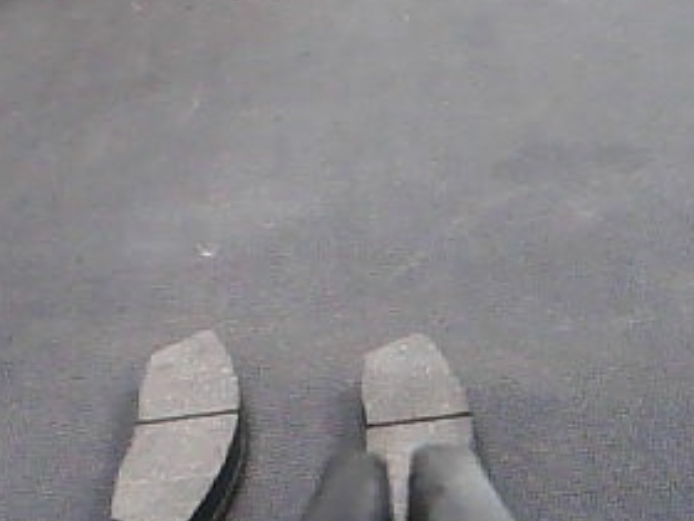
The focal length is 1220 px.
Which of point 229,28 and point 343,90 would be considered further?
point 229,28

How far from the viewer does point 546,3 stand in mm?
765

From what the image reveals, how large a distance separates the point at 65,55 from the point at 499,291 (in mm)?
407

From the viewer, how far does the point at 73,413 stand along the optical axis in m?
0.427

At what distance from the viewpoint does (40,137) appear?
0.654 metres

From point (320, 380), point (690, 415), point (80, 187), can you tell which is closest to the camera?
point (690, 415)

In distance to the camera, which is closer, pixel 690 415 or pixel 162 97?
pixel 690 415

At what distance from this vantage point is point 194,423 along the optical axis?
39.2 centimetres

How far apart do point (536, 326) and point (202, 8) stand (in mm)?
461

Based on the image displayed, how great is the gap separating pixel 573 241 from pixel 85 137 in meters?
0.281

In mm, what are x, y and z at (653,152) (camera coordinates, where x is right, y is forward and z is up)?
(141, 556, 50)

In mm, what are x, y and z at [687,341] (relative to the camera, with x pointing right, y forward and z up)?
(119, 424, -28)

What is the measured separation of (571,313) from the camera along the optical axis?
0.447 m

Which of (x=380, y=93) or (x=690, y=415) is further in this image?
(x=380, y=93)

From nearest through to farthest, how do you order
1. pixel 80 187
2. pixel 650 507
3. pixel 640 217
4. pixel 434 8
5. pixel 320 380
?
pixel 650 507, pixel 320 380, pixel 640 217, pixel 80 187, pixel 434 8

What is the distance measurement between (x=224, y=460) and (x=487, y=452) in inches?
3.20

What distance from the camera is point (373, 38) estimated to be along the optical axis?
29.16 inches

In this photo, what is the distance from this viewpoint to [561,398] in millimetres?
403

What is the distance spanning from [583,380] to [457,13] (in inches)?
15.89

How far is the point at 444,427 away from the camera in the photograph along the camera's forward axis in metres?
0.376

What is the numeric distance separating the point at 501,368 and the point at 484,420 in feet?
0.097

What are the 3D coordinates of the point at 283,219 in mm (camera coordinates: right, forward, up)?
(-28, 538, 18)

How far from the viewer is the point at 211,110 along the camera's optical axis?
2.173 feet
